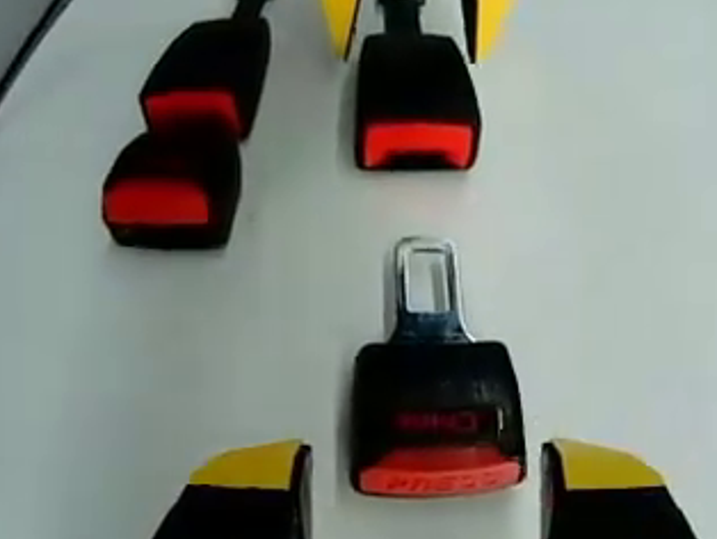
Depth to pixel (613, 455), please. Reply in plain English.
About 9.0 cm.

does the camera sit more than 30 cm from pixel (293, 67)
No

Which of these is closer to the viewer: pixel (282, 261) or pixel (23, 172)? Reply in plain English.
Pixel (282, 261) is closer to the camera.

